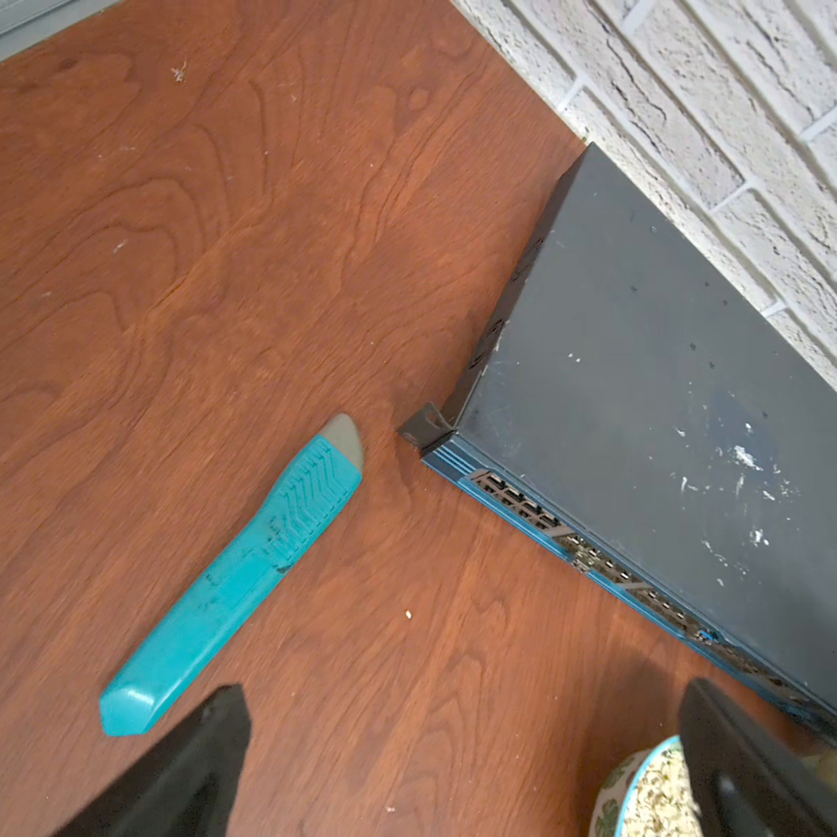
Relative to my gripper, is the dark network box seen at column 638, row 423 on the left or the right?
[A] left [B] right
B
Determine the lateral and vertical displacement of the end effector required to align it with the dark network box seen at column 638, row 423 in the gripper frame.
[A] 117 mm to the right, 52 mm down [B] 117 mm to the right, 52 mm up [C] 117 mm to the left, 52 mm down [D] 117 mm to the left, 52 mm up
A
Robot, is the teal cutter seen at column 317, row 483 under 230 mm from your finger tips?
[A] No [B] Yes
B
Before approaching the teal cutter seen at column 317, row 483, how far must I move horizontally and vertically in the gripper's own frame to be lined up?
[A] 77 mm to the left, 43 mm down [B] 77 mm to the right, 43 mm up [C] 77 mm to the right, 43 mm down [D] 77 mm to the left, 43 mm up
A
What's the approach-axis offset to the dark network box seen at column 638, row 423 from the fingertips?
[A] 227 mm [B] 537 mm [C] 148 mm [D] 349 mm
A
